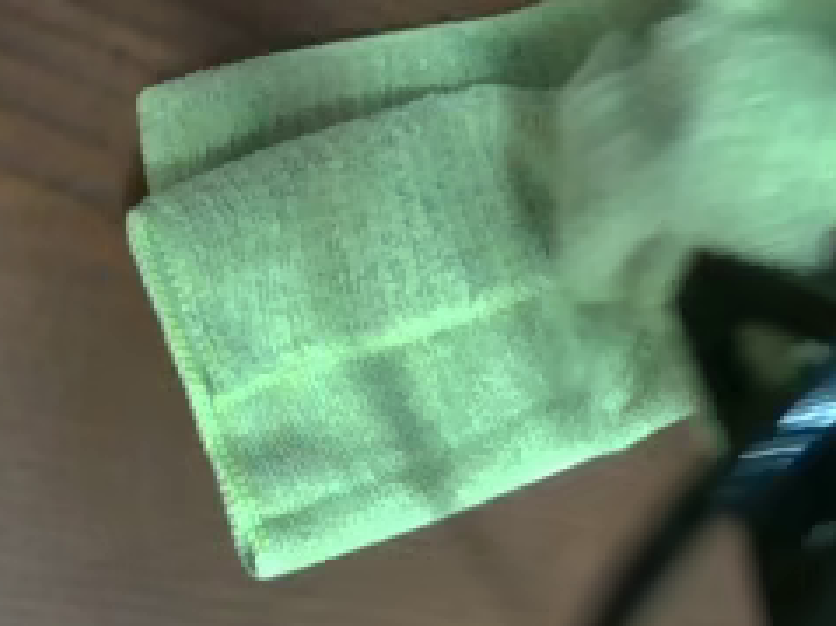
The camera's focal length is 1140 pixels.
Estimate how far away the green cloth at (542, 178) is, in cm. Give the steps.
Real size ~ 12.9 cm
Opposite edges: (486, 19), (633, 438)
Apparent size = sqrt((633 - 486)**2 + (438 - 19)**2) = 444 px
Depth = focal length * real size / apparent size = 1140 * 12.9 / 444 = 33.1 cm
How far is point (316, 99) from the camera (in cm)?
31.0
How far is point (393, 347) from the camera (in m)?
0.304
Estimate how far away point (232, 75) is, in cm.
30.1
